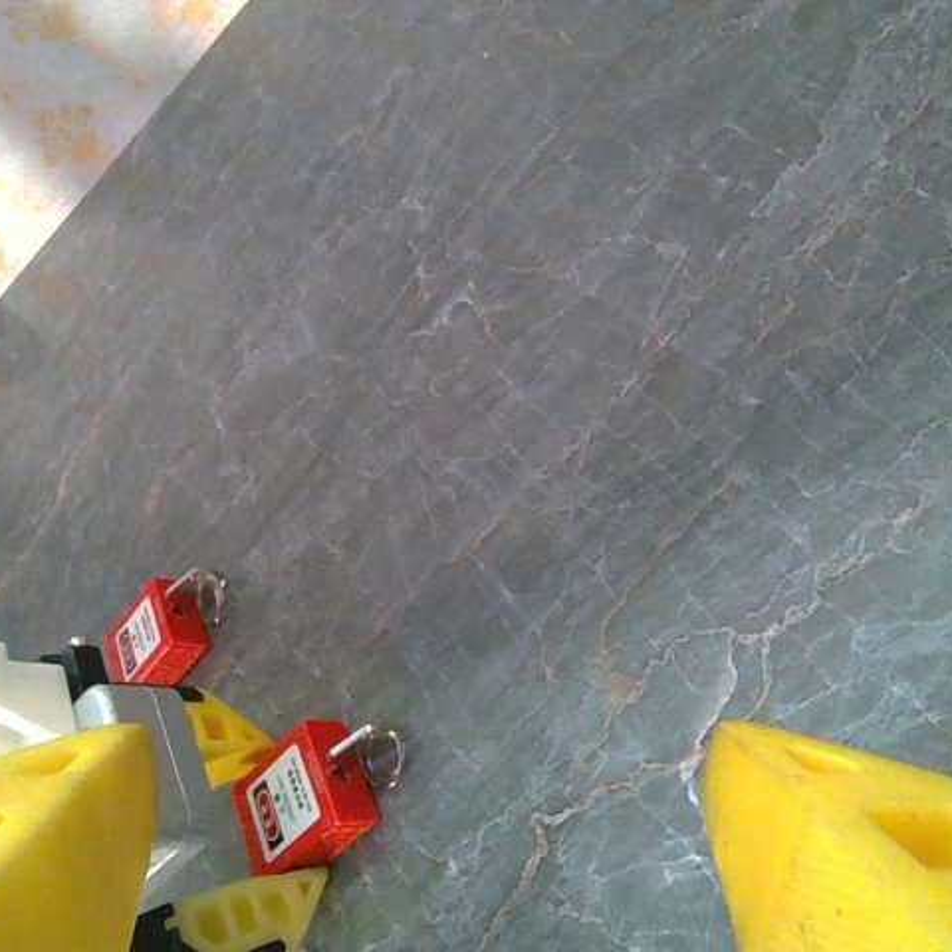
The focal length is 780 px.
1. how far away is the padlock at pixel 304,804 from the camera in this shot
I'd say 25.5 centimeters.
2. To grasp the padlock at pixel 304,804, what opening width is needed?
Probably around 4.1 centimeters.
